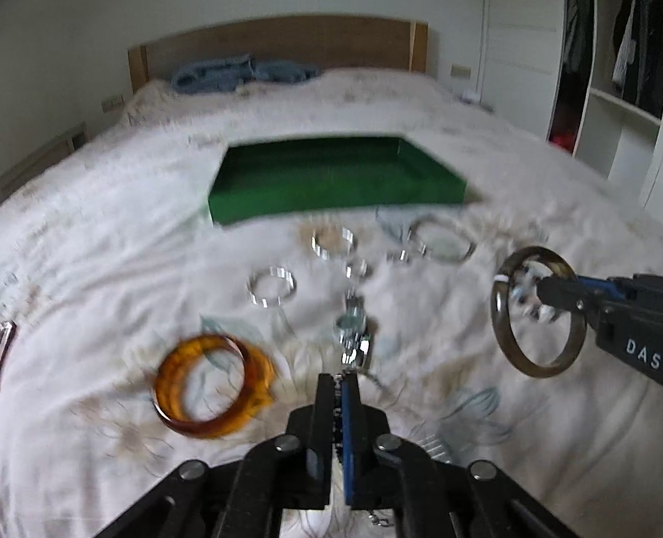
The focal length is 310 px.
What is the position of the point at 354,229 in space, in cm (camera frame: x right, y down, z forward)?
(2.3, -4.0, 31.0)

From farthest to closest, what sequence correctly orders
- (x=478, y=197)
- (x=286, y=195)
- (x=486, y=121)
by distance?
(x=486, y=121) → (x=478, y=197) → (x=286, y=195)

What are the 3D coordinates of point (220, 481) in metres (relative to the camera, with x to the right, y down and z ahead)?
(-0.030, 0.054, 0.062)

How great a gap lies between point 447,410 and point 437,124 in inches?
31.03

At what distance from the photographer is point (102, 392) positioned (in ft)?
0.548

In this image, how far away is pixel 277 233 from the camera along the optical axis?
304 millimetres

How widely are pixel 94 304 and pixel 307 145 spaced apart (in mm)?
402

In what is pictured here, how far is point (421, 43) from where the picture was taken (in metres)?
1.564

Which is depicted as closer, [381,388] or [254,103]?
[381,388]

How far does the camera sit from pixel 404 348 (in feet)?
0.652

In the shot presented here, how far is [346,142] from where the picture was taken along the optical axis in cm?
50.4

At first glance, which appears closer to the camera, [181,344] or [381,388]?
[381,388]

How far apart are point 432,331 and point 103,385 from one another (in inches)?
9.85

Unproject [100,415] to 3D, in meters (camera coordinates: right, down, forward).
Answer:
(-0.166, 0.097, 0.154)

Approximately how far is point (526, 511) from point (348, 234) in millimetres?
276

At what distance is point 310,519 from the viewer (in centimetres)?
11.8

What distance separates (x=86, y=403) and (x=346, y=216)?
0.304m

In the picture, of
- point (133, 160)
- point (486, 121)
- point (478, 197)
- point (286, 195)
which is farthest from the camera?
point (486, 121)

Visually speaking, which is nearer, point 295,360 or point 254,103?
point 295,360

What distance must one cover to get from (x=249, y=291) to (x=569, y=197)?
1.803ft

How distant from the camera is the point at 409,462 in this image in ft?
0.214

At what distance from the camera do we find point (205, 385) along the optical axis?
17.9 cm

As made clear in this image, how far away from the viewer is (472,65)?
1.745 metres
